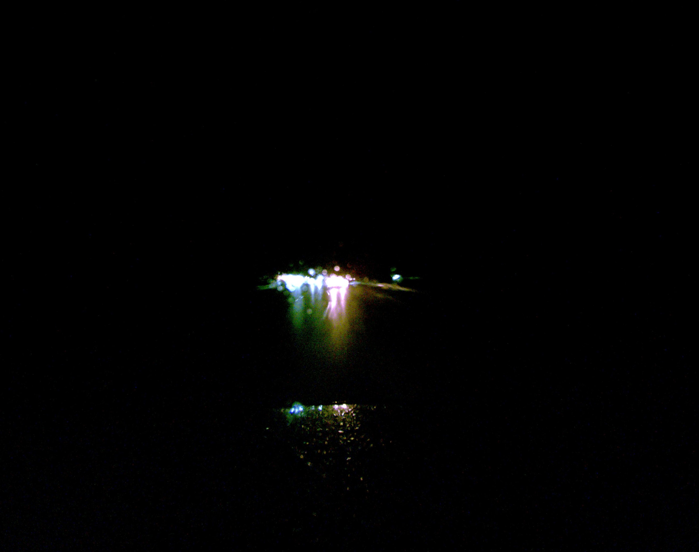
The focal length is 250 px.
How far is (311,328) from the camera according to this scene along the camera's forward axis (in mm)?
8116

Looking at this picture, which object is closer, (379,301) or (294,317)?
(294,317)

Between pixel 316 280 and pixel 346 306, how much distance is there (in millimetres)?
42202

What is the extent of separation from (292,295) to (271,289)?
26.7 ft

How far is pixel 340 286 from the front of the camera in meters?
34.0

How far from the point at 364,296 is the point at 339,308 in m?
5.85

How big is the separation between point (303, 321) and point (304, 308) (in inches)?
156

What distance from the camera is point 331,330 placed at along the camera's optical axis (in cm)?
757

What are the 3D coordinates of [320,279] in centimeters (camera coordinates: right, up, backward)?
(-691, -22, -5522)

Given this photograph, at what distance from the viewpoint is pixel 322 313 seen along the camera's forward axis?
36.0ft

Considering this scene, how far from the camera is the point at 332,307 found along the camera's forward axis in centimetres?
1315

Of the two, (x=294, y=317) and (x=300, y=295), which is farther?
(x=300, y=295)

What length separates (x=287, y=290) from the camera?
30993 millimetres

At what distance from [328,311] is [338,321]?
2608 mm

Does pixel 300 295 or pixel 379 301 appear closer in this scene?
pixel 379 301

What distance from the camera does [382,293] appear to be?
19977 mm

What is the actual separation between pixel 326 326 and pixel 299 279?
62224 millimetres

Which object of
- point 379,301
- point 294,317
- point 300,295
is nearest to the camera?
point 294,317

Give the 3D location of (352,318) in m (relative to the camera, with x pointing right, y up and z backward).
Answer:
(0.08, -1.54, -9.55)

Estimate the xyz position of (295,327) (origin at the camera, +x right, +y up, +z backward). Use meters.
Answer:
(-1.89, -1.67, -8.37)

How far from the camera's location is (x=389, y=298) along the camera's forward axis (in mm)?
16186

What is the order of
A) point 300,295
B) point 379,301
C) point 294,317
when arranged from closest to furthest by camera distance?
point 294,317
point 379,301
point 300,295

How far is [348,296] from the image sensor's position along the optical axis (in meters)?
19.1
